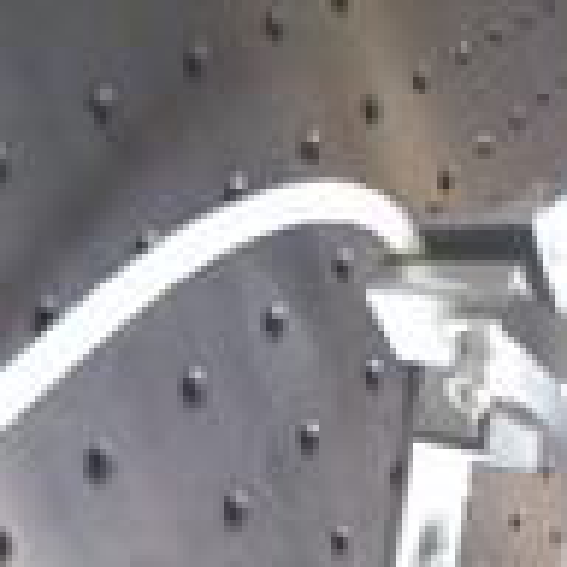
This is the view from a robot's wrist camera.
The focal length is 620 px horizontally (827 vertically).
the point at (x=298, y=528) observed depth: 6 in
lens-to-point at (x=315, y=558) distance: 6 in
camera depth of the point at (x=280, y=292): 6 in
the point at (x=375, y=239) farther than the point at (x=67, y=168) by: 2 in
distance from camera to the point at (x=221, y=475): 5 in
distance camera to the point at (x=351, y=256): 6 in
